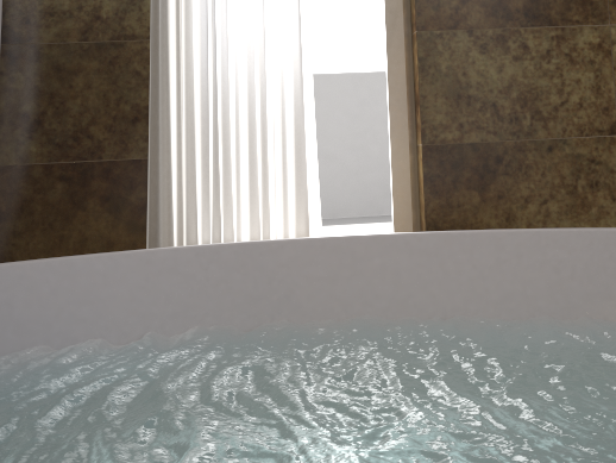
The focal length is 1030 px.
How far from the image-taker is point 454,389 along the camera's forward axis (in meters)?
1.25

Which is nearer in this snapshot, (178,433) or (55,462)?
(55,462)

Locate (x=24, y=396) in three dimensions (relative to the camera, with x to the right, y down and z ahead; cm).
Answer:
(-34, 19, 138)

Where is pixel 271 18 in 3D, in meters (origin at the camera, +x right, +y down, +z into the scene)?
(-0.12, -0.64, 3.15)

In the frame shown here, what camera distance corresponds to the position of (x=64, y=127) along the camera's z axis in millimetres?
3187

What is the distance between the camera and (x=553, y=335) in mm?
1554

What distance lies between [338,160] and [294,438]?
472cm

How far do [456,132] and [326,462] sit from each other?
90.6 inches

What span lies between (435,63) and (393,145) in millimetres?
303

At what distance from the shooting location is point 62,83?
318 cm

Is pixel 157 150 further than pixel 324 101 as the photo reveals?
No

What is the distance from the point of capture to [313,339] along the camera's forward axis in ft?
5.50

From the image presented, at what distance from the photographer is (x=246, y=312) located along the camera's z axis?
1.81m

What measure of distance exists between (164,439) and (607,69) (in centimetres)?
243

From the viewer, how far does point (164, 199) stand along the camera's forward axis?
314 centimetres

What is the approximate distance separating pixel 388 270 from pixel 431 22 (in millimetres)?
1548

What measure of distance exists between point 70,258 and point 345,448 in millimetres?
868

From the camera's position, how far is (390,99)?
3.30m

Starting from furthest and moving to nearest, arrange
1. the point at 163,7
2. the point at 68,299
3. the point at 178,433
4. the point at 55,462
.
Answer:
the point at 163,7
the point at 68,299
the point at 178,433
the point at 55,462

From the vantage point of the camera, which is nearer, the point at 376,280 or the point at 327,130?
the point at 376,280

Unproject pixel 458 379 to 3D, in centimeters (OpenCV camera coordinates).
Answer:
(19, 18, 132)

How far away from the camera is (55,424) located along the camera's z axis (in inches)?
49.4

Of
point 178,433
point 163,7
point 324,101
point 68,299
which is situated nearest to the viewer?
point 178,433
